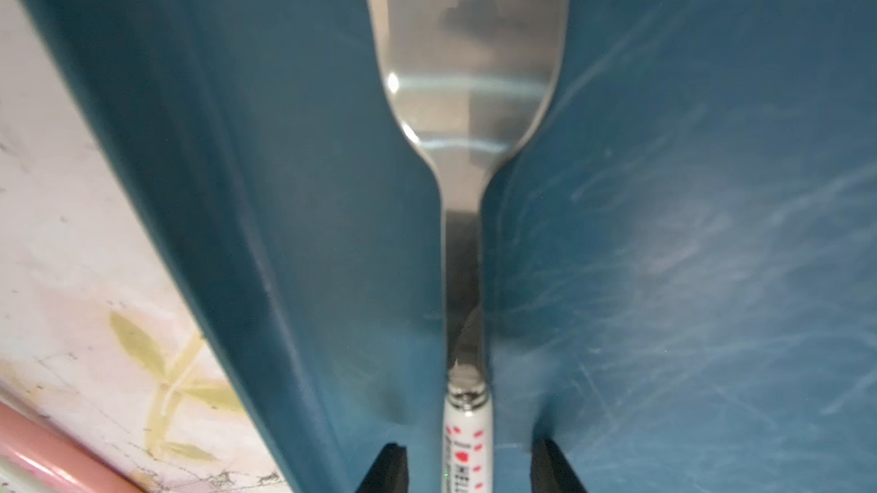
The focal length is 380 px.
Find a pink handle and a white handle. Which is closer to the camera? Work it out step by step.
Pink handle: at (48, 456), depth ~ 14.1 cm
White handle: at (467, 425), depth ~ 8.2 cm
Depths: 8.2 < 14.1
Closer to the camera: white handle
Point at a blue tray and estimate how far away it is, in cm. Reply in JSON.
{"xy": [751, 210], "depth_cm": 5.5}
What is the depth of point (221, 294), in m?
0.075
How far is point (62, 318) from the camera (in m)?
0.104
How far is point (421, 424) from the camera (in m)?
0.104
